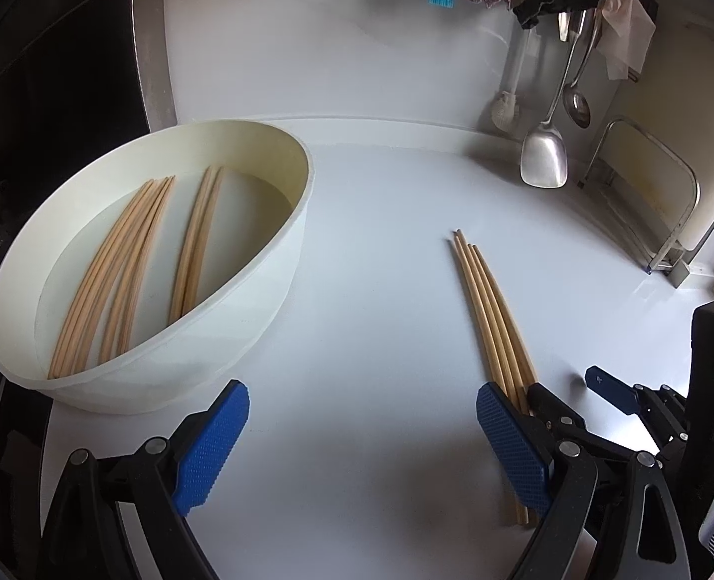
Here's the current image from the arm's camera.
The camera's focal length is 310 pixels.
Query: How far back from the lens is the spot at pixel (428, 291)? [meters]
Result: Estimated at 0.231m.
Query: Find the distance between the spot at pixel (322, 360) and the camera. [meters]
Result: 0.188m.
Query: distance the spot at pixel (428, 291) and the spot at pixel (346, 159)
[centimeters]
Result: Around 22.6cm.
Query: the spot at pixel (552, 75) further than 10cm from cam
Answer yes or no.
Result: yes
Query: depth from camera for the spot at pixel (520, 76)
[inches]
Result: That's 12.5in.
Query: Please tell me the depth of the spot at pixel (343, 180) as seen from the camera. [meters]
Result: I'd estimate 0.330m.
